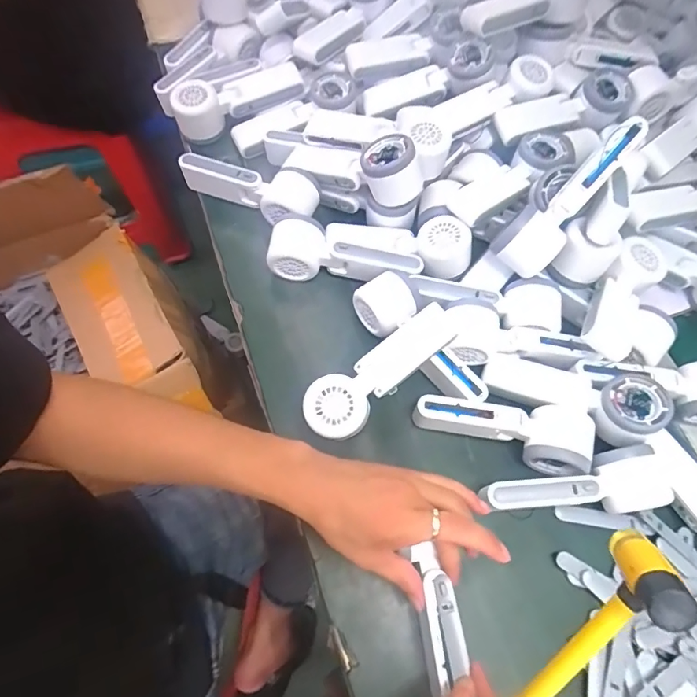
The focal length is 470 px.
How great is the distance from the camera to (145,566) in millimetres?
434

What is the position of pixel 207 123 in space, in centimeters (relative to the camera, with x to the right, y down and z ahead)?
(-16.9, -26.9, 55.7)

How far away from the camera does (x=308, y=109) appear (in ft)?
1.88

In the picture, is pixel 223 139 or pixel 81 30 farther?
pixel 81 30

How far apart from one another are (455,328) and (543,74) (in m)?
0.35

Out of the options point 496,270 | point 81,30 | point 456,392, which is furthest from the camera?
point 81,30

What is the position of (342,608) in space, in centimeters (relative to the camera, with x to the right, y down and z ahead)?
(-0.5, 22.4, 40.1)

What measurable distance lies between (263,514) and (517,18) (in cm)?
68.1

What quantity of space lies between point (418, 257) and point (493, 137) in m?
0.19

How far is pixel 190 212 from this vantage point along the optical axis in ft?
3.73

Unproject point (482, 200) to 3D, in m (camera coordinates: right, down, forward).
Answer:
(0.152, -0.168, 0.528)

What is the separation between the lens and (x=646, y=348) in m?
0.47

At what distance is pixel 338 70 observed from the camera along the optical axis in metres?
0.58

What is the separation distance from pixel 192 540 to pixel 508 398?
1.278 ft

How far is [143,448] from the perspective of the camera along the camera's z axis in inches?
14.19

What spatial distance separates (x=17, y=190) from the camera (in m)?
0.65

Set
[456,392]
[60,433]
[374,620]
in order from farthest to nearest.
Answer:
1. [456,392]
2. [374,620]
3. [60,433]

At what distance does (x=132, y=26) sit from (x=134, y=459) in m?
0.64

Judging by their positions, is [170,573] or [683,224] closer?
[170,573]

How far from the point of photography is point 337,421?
0.42 meters

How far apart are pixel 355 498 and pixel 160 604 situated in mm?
236

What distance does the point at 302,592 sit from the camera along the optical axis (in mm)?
808

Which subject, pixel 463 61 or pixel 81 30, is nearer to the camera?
pixel 463 61
